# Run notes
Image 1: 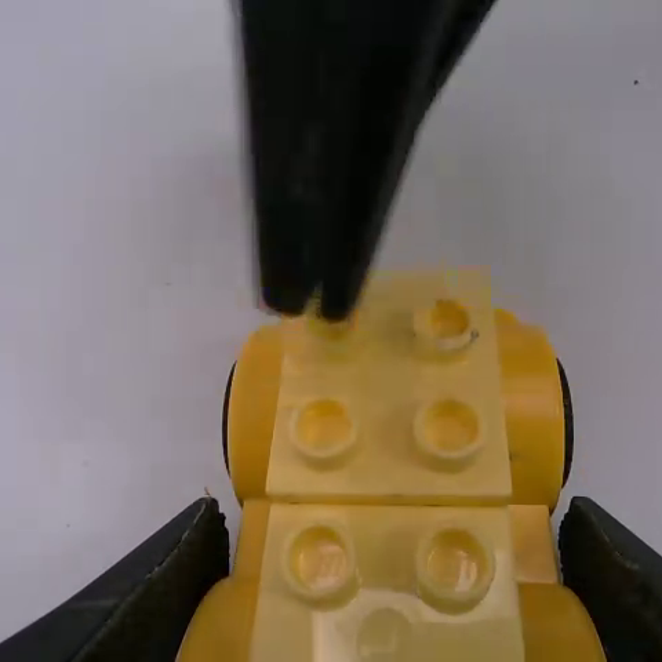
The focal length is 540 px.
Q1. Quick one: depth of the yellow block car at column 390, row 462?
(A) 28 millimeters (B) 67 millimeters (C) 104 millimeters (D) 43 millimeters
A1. (B)

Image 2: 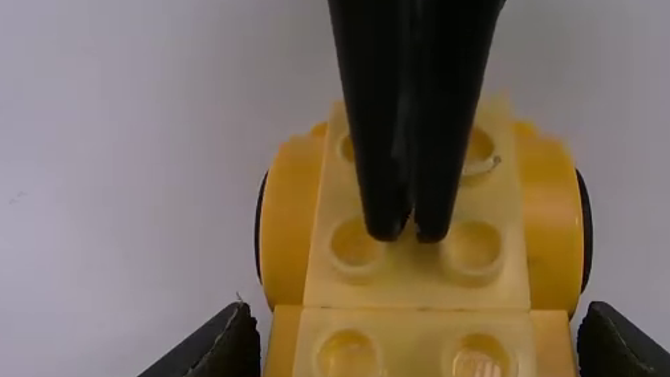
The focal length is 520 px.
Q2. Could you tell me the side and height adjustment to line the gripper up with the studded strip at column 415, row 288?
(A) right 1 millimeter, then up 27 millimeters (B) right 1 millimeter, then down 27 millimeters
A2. (A)

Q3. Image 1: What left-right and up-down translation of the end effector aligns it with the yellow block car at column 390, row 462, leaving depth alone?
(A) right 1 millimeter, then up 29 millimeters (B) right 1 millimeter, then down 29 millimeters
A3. (A)

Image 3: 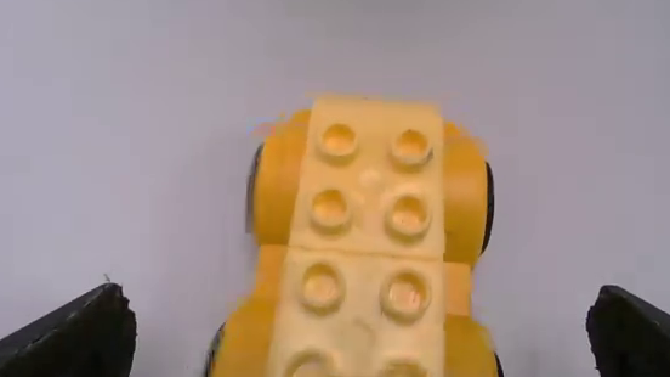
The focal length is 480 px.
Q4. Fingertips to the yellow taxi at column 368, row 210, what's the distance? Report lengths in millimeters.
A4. 20 millimeters

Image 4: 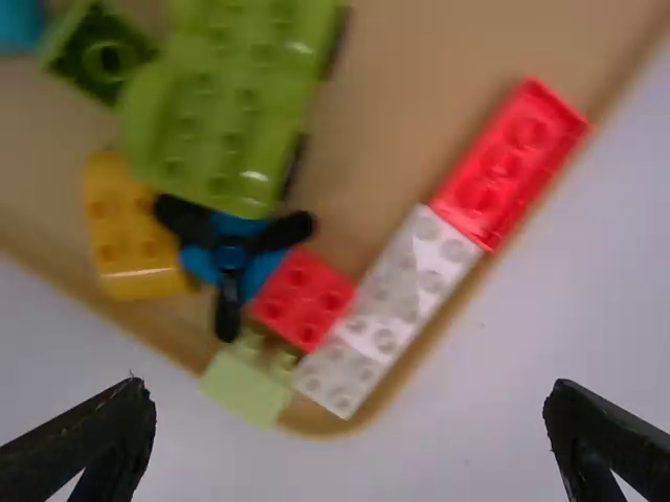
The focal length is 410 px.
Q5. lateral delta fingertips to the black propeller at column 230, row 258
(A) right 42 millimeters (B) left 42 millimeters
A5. (B)

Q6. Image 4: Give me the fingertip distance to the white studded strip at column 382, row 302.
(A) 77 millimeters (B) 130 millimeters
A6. (A)

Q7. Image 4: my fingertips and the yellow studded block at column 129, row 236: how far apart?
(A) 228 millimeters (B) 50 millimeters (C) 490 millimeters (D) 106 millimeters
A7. (D)

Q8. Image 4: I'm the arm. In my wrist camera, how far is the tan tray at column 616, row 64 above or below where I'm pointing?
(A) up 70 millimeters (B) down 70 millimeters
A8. (A)

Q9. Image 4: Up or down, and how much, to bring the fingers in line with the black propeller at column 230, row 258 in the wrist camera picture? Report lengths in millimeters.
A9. Up 6 millimeters

